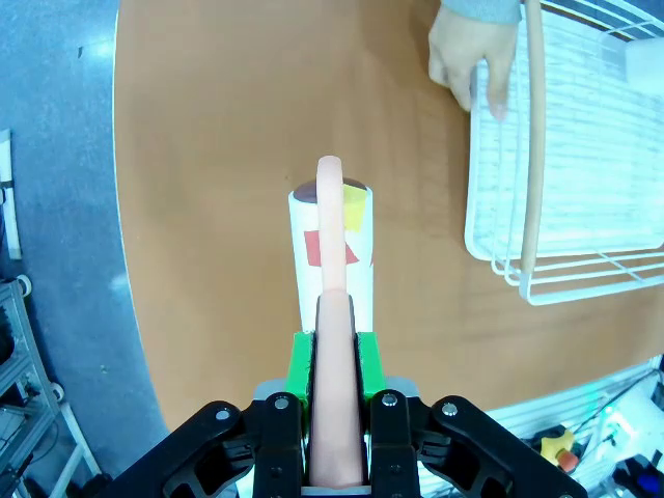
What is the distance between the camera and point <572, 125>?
Around 0.414 m.

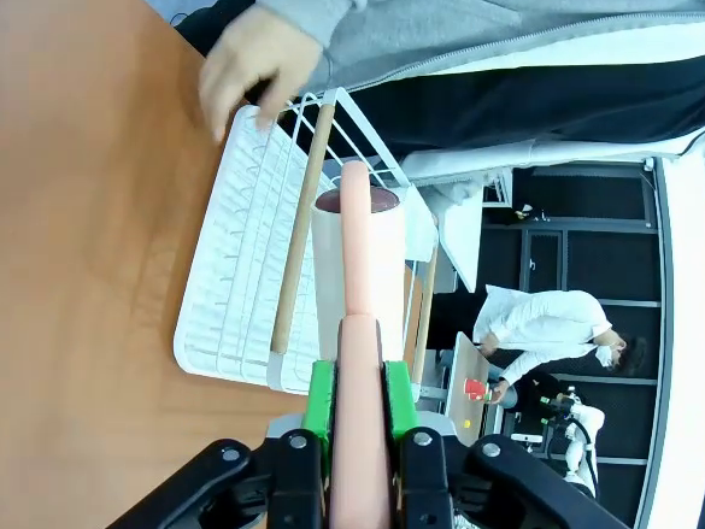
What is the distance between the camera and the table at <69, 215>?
Around 0.303 m.

